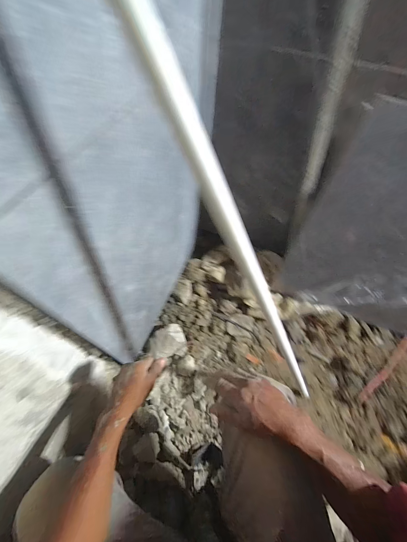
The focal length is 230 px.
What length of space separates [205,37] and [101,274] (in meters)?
0.503

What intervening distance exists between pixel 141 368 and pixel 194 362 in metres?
0.352

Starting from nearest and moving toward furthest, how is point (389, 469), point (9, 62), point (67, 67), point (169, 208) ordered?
point (9, 62), point (67, 67), point (169, 208), point (389, 469)

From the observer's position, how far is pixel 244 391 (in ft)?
1.141

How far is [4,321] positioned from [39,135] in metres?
0.229

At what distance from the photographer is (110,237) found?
0.372 m

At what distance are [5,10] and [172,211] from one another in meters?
0.399

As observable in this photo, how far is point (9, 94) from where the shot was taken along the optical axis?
17.7 cm

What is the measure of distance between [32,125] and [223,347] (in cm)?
75.1

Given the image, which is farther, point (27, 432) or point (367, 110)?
point (367, 110)

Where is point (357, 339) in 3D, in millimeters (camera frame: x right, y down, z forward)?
(554, 246, 824)

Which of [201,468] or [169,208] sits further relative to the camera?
[201,468]

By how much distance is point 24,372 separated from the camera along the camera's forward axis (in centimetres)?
32.9

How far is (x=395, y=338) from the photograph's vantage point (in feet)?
2.779

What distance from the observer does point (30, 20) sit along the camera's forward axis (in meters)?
0.172

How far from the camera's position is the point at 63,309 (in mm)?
319

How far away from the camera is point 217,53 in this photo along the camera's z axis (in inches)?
19.35

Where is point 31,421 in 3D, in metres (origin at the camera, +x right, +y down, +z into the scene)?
(-0.281, 0.246, 0.375)

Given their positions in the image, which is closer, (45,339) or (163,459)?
(45,339)

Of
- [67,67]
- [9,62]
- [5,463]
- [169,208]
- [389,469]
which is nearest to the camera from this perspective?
[9,62]

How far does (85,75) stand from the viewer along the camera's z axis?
23.0cm

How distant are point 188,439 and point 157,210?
2.139 feet

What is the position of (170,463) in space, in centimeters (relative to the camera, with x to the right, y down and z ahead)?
(-9.4, 54.5, 65.1)
